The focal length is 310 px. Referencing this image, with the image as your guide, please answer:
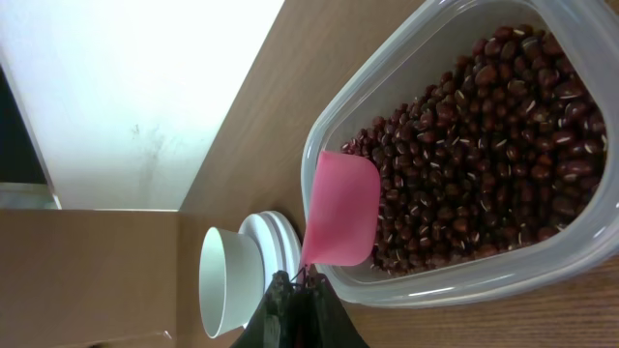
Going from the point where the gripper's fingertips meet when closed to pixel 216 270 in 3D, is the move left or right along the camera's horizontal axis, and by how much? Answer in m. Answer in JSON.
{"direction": "left", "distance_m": 0.118}

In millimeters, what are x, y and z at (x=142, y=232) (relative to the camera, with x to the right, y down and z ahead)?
(-577, 207, 1098)

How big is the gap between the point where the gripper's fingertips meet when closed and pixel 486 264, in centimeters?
6.2

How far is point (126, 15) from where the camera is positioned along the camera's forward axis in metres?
0.454

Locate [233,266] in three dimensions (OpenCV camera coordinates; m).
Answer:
(-0.074, 0.094, 0.318)

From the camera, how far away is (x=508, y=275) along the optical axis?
0.326 feet

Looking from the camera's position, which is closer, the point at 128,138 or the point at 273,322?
the point at 273,322

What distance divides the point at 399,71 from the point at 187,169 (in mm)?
834

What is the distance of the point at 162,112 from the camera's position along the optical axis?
2.161 ft

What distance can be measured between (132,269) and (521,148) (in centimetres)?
116.6

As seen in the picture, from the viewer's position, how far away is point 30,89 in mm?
556

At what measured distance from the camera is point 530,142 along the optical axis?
0.410ft

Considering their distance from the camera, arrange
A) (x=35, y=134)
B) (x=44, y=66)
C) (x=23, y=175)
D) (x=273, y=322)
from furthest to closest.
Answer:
(x=23, y=175) → (x=35, y=134) → (x=44, y=66) → (x=273, y=322)

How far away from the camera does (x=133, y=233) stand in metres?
1.083

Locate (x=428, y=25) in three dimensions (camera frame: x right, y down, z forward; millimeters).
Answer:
(54, -66, 138)

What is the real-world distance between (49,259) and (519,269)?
121.8cm

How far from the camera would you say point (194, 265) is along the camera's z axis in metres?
0.835

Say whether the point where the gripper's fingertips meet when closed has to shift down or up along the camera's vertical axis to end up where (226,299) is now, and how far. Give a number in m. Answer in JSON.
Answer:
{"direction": "down", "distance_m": 0.088}

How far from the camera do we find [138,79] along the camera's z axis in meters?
0.567

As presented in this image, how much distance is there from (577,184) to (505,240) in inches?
1.31

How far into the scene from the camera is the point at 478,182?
0.469 ft

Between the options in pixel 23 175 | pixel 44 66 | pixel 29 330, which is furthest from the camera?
pixel 23 175

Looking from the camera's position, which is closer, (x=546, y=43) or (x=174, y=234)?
(x=546, y=43)

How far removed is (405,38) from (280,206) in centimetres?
29.6

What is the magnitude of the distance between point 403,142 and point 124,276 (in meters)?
1.112

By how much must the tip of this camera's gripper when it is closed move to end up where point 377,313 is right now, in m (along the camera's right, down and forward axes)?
(0.056, 0.075, 0.150)

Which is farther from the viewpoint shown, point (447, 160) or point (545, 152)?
point (447, 160)
